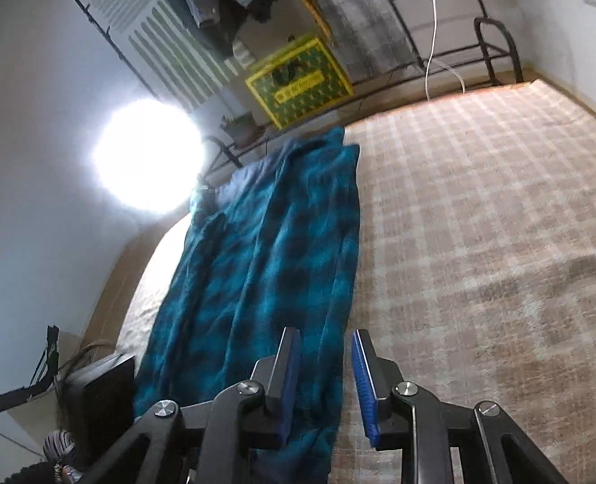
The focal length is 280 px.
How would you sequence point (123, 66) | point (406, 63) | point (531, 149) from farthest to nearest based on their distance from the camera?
point (123, 66) > point (406, 63) > point (531, 149)

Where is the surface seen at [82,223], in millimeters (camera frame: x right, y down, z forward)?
(-2414, -264, 2427)

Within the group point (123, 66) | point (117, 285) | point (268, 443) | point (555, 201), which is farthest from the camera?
point (117, 285)

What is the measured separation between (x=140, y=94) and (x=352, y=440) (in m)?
1.550

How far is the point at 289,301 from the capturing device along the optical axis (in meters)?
0.305

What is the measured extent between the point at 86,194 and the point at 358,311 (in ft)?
10.785

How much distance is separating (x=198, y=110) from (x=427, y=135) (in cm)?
116.3

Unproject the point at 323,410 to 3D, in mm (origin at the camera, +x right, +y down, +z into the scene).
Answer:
(20, 143, 206)

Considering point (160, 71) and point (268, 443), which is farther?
point (160, 71)

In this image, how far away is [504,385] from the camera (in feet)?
0.488

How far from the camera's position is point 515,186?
0.823ft

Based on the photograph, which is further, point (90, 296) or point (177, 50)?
point (90, 296)

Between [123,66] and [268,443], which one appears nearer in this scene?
[268,443]

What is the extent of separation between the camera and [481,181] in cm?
28.7

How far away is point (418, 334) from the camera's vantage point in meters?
0.223

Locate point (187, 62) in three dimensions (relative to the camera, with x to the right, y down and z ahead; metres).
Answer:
(-0.485, -0.775, 0.950)

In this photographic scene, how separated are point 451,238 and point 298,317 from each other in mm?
184

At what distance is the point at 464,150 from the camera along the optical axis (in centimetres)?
33.8

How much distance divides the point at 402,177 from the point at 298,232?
0.166 metres

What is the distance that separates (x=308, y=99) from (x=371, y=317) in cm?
97.1

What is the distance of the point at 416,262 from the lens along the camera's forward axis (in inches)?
10.75

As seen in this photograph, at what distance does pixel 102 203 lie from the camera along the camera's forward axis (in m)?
2.613

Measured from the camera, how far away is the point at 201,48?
898 mm
